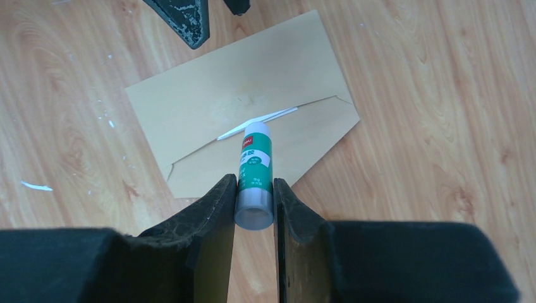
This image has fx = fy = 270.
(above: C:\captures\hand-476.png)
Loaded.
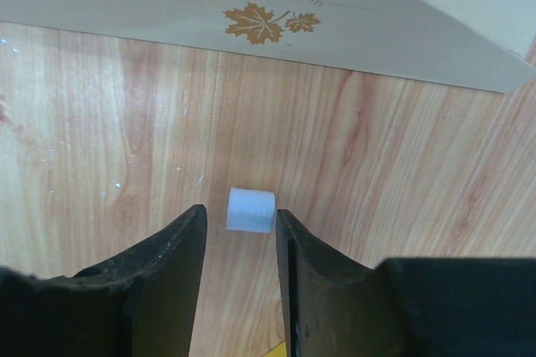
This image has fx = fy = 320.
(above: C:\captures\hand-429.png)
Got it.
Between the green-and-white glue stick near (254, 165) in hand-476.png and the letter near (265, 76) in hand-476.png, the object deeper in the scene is the letter.
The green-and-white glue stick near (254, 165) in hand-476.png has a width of 17 millimeters.
